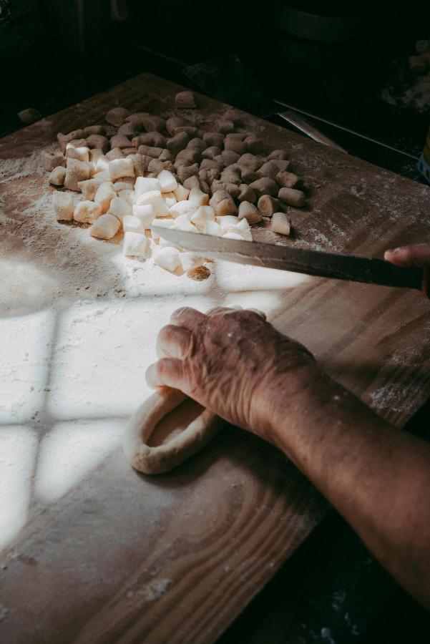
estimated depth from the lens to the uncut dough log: 0.568m
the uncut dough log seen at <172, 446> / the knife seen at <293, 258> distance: 0.171m
